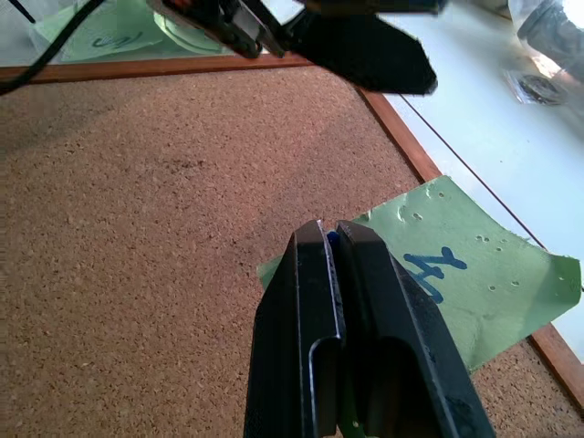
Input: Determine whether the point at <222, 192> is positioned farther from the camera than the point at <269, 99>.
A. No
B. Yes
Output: A
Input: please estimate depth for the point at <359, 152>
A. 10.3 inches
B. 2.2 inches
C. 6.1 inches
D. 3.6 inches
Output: A
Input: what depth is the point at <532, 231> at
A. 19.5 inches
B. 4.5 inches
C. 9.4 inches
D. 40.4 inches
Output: C
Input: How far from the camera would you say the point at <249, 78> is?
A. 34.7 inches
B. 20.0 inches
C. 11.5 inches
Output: C
